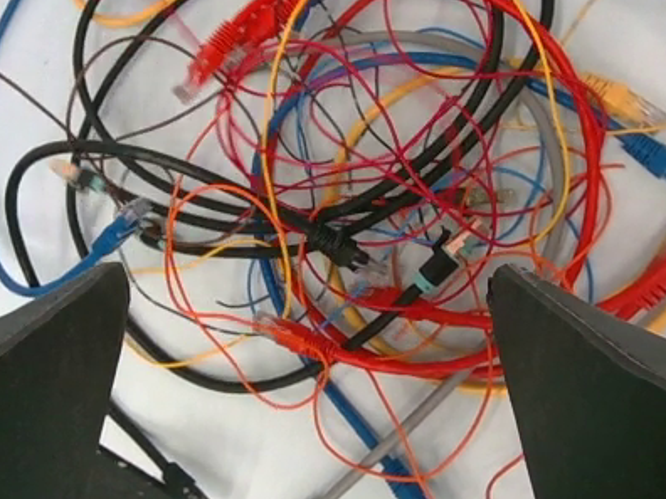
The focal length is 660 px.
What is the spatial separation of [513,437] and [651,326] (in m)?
0.082

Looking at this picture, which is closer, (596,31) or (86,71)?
(596,31)

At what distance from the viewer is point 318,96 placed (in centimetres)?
36.6

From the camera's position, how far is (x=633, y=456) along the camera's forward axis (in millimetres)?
87

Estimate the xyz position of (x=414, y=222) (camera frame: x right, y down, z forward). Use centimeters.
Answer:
(4.1, -1.4, 33.7)

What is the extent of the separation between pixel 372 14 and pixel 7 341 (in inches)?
12.30

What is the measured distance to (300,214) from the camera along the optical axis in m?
0.345

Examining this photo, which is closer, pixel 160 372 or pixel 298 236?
pixel 298 236

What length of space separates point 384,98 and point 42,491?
0.286 metres

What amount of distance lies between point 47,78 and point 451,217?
30.8 cm

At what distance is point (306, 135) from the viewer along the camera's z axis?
36.8 cm

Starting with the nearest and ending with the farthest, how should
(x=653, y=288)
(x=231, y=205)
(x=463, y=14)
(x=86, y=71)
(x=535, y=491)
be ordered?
(x=535, y=491)
(x=653, y=288)
(x=463, y=14)
(x=231, y=205)
(x=86, y=71)

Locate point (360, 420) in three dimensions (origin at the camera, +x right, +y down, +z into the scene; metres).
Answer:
(0.014, 0.087, 0.343)

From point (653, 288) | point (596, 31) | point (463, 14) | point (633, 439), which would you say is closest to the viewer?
point (633, 439)

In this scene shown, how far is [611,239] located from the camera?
12.26 inches

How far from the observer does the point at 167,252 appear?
388 mm

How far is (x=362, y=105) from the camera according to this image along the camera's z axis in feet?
1.176

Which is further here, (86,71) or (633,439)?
(86,71)

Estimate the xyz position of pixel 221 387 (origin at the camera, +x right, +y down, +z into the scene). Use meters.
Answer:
(-0.063, 0.077, 0.373)

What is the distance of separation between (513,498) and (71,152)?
0.319 meters

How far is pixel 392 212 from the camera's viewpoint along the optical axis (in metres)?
0.332

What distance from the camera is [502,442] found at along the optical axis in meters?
0.322

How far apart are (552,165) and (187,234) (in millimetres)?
209
